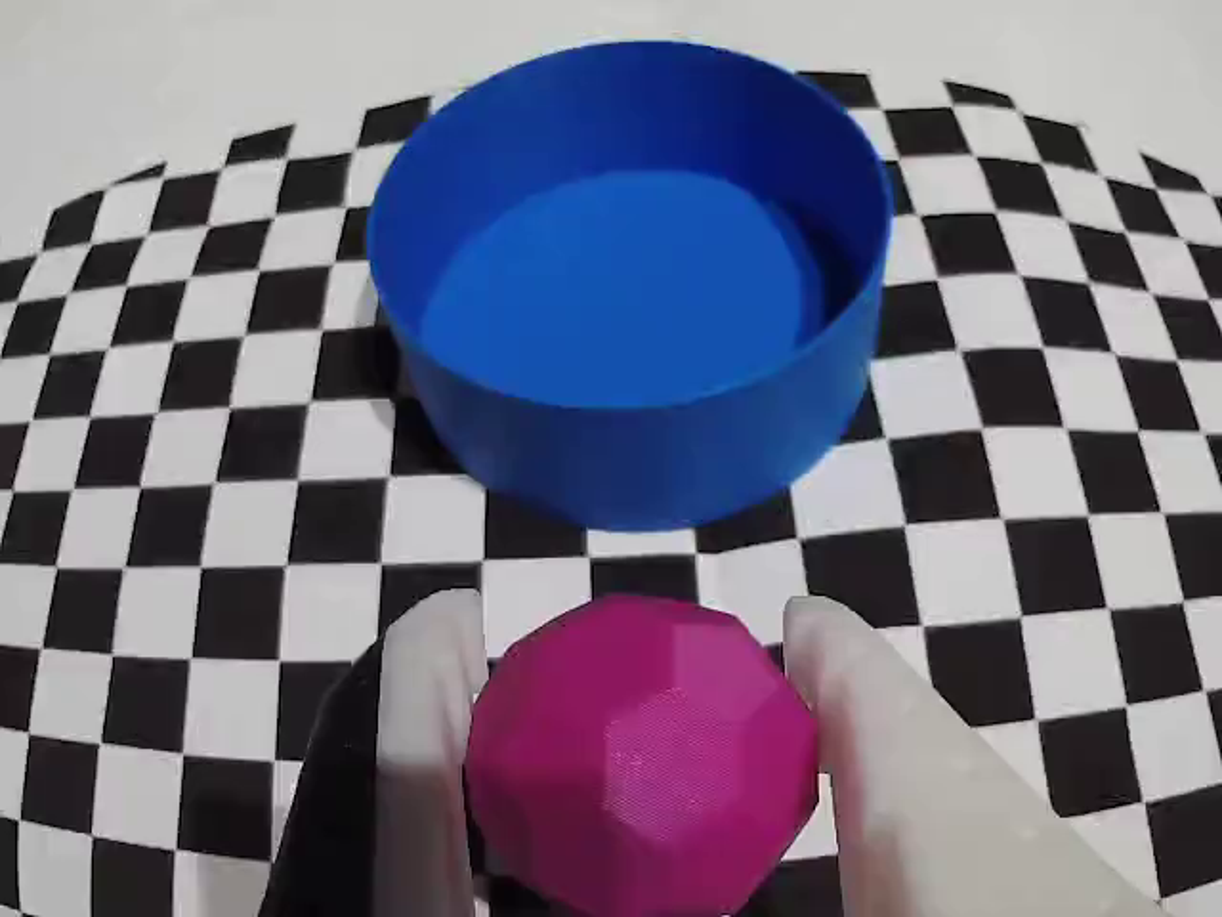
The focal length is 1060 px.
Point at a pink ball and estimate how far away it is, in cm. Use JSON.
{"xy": [642, 755], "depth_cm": 8.7}
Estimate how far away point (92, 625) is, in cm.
18.3
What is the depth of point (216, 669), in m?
0.18
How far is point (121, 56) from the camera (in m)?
0.29
